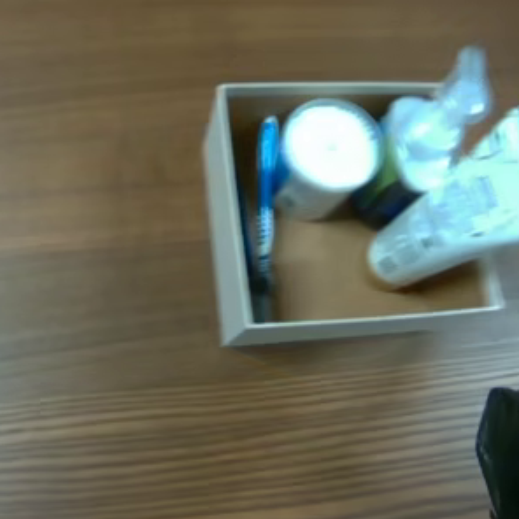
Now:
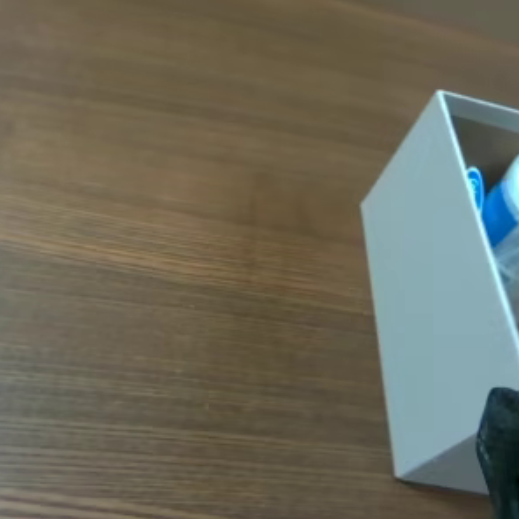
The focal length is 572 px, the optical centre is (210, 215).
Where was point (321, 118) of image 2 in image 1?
[170, 67]
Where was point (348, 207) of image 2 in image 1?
[192, 151]
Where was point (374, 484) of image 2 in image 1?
[210, 353]
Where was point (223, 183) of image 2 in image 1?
[94, 158]
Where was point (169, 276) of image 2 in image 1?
[65, 247]
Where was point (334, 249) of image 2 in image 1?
[182, 192]
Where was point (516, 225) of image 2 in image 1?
[289, 172]
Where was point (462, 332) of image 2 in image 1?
[232, 275]
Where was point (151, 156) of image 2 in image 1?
[37, 150]
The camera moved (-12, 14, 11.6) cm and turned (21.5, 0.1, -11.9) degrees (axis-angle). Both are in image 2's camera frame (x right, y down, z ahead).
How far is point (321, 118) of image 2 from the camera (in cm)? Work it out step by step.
In image 1: (170, 67)
Lens distortion: small
Without the rotation = (170, 67) rotated by (-21.5, -0.1, 11.9) degrees = (179, 279)
Parallax in y = 279 - 118 = 161 px
Pixels from centre = 279 - 215 = 64 px
Depth = (focal length × move down - pixels from centre × move ahead) / parallax = (572 × 14 - 64 × 11.6) / 161 = (8008 - 742.4) / 161 = 7265.6 / 161 = 45.1 cm
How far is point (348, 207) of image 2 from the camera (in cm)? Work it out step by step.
In image 1: (192, 151)
Lens distortion: small
Without the rotation = (192, 151) rotated by (-21.5, -0.1, 11.9) degrees = (182, 365)
Parallax in x = 182 - 348 = -166 px
Pixels from centre = 182 - 210 = -28 px
Depth = (focal length × move right - pixels from centre × move ahead) / parallax = (572 × (-12) - (-28) × 11.6) / (-166) = (-6864 - (-324.8)) / (-166) = -6539.2 / (-166) = 39.4 cm
